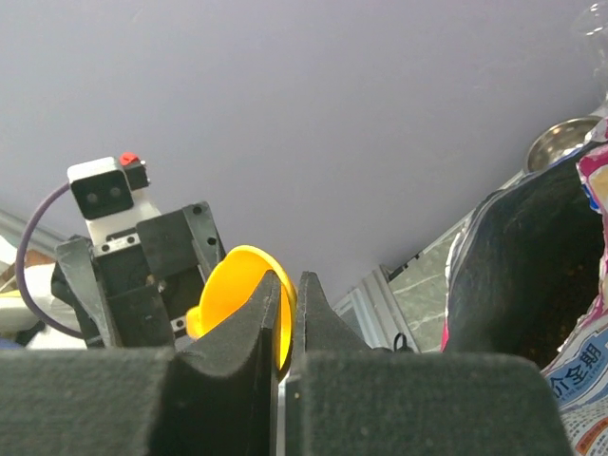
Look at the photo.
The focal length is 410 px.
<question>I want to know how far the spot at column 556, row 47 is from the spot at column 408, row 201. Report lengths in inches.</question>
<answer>~13.5 inches</answer>
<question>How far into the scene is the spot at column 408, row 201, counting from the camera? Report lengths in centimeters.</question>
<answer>I'd say 78.0 centimeters.</answer>
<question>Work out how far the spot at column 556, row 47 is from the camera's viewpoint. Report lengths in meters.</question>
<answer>Roughly 0.651 meters.</answer>
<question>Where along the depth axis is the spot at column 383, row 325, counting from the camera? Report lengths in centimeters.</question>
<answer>Somewhere near 77.6 centimeters.</answer>
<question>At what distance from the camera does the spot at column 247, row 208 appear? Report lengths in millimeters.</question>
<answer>Close to 744 millimeters.</answer>
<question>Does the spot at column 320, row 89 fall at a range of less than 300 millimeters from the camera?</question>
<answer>No.</answer>
